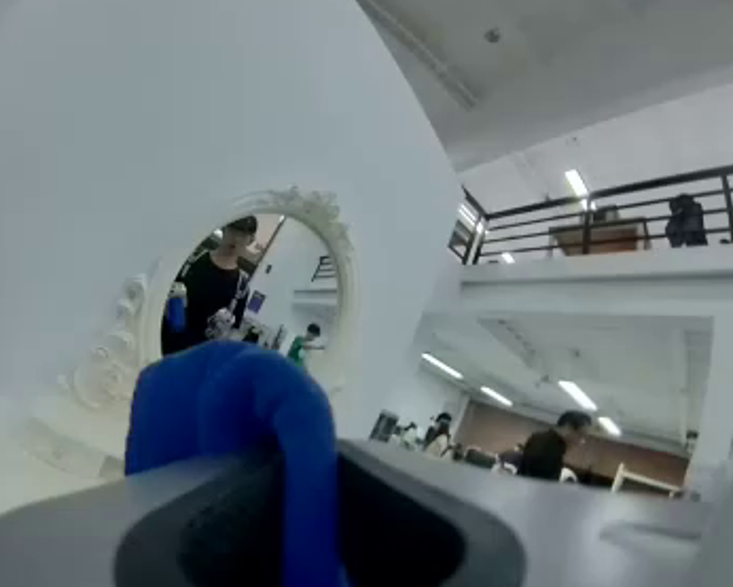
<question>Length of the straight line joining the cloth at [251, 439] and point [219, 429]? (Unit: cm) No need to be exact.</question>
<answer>Looks like 1 cm.</answer>
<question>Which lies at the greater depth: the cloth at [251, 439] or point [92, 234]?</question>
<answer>Point [92, 234] is deeper.</answer>
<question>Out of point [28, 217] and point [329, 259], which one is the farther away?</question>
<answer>Point [329, 259] is further away.</answer>
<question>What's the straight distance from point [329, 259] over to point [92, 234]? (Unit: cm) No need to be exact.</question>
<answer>Around 63 cm, point to point.</answer>
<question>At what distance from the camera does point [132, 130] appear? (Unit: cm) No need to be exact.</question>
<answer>I'd estimate 59 cm.</answer>
